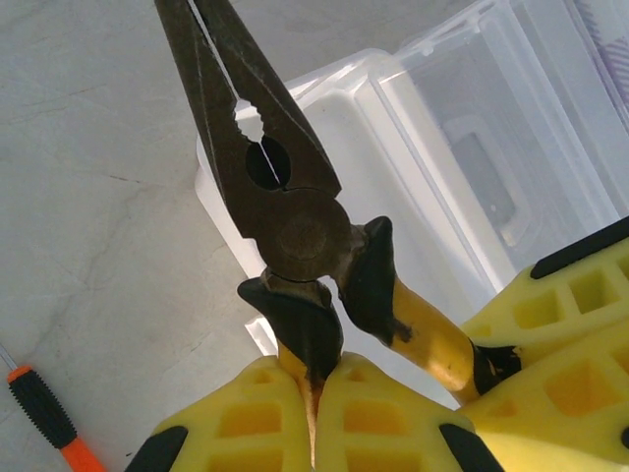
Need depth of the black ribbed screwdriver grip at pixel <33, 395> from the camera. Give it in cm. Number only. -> 19.4
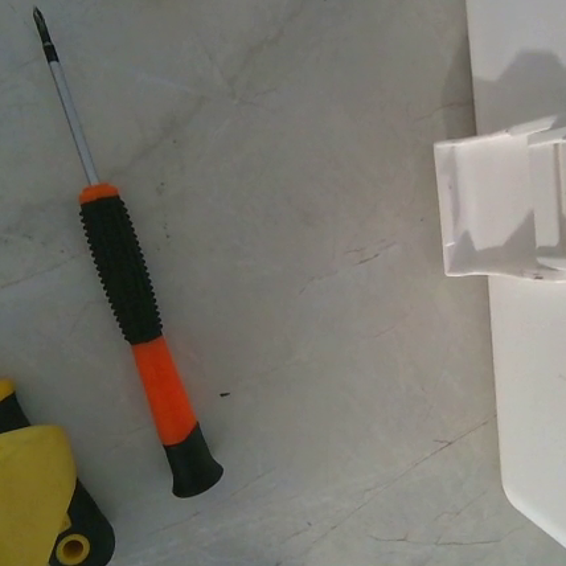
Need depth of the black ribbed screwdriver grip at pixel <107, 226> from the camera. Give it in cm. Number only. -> 14.5
